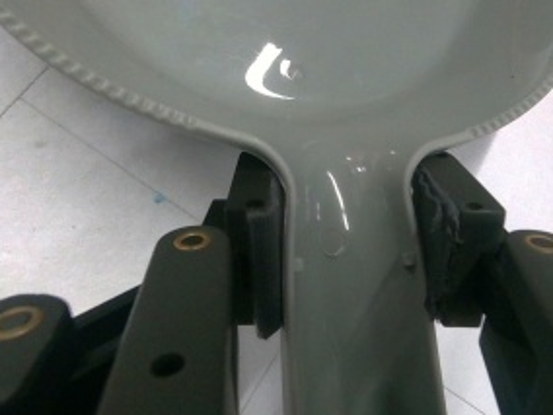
**Who is nearer to the camera, the spot at pixel (380, 100) or the grey handle at (351, 306)?**
The grey handle at (351, 306)

**Depth-wise, which is further back, the spot at pixel (209, 297) or the spot at pixel (530, 55)?**
The spot at pixel (530, 55)

**For this image, is the spot at pixel (193, 265) less than 10 centimetres away from the camera? Yes or no?**
Yes

**need distance the grey handle at (351, 306) to the spot at pixel (380, 100)**
6.8 centimetres

**Find the distance between the spot at pixel (328, 378) and the camera.**
8.1 centimetres

**what depth is the spot at pixel (470, 304) at**
8.2 centimetres

**Camera distance of the spot at pixel (8, 267)?**
10.7 centimetres

**How far off is the spot at pixel (209, 297) from the spot at pixel (530, 55)?**
10.7 centimetres

